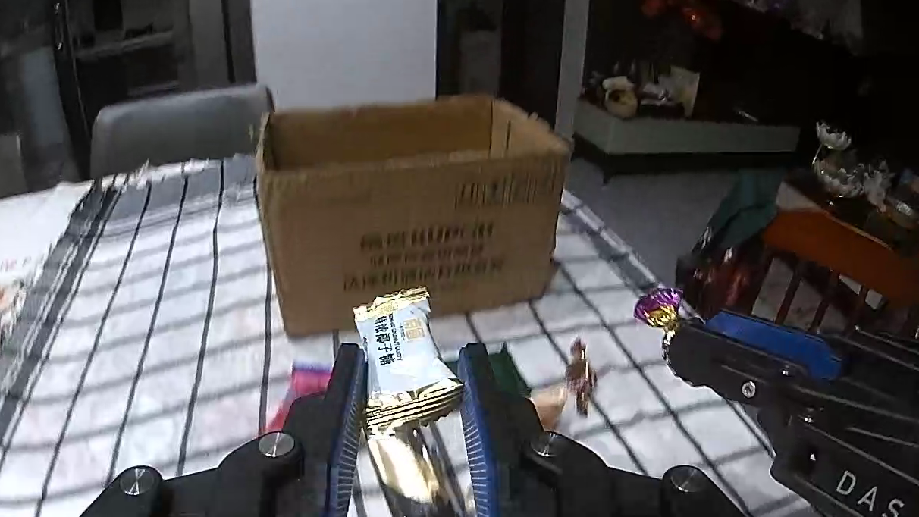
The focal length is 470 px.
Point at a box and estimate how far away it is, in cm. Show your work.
Position in the image: (409, 210)
Edges: (262, 226), (560, 200)
Span in the image = sqrt((560 - 262)^2 + (226 - 200)^2) = 299 px
Actual span ≈ 22.7 cm
Distance from the camera = focal length * actual span / span in the image = 470 * 22.7 / 299 = 35.7 cm
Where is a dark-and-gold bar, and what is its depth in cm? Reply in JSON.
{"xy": [417, 475], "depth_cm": 25.0}
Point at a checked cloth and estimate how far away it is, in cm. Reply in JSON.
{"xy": [152, 331], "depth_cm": 37.7}
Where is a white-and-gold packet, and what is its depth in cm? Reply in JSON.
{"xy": [407, 359], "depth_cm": 12.5}
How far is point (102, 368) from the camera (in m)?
0.332
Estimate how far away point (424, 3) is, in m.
1.369
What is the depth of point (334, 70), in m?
1.421
